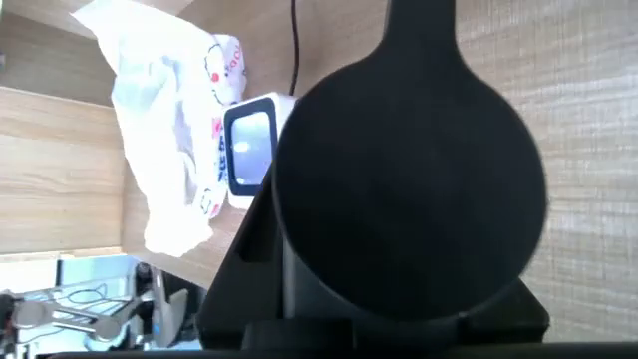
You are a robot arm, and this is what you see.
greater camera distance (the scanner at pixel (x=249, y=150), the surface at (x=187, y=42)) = The surface at (x=187, y=42)
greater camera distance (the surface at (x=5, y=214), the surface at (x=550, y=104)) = The surface at (x=5, y=214)
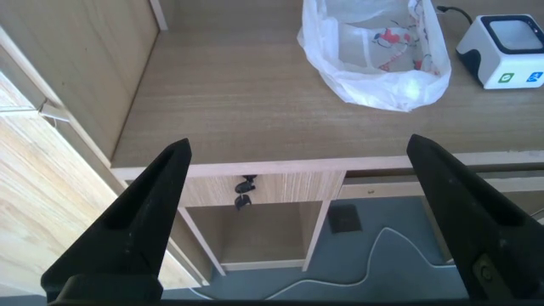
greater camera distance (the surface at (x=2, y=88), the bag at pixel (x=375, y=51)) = The bag at pixel (x=375, y=51)
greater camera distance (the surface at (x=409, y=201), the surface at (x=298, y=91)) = The surface at (x=409, y=201)
